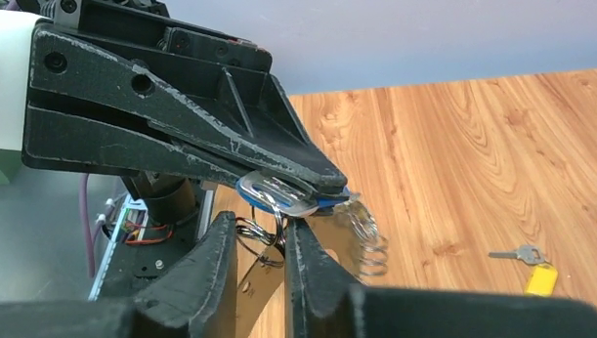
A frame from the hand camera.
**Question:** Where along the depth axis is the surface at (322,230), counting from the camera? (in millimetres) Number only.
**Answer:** 150

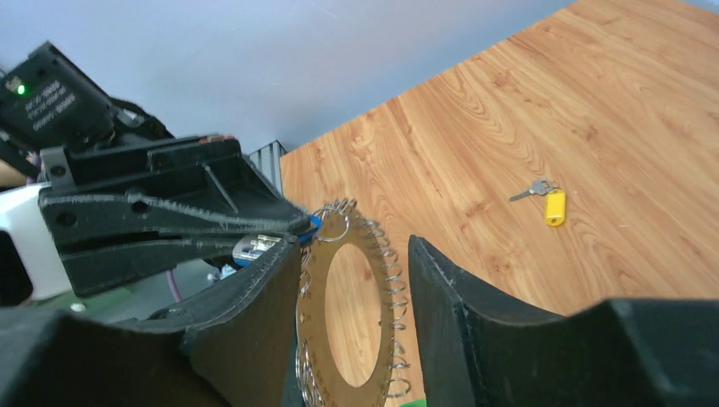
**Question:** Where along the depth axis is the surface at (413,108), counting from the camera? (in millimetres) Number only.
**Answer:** 667

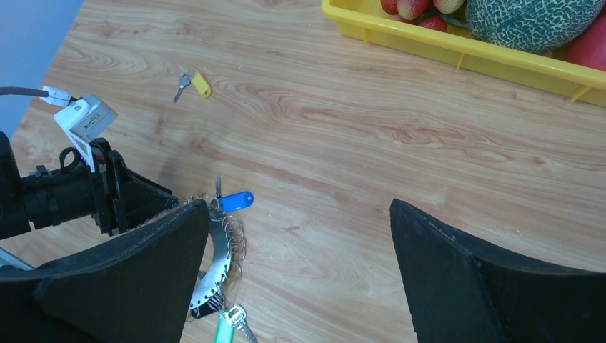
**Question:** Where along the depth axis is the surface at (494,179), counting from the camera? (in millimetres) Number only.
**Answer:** 347

